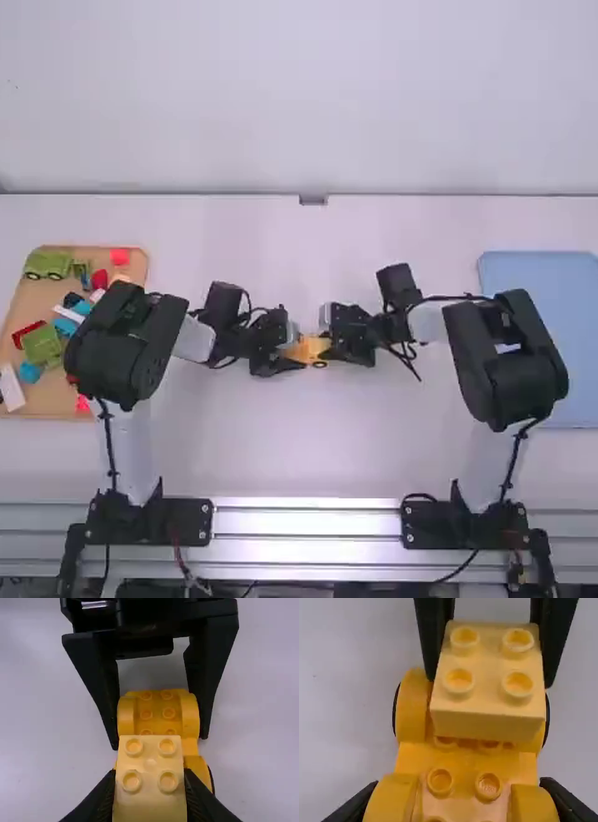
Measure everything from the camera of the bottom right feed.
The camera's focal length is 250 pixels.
how far from the pale yellow brick at 489,666 are the gripper tips right now
(a) 35mm
(b) 73mm
(c) 50mm
-> (c)
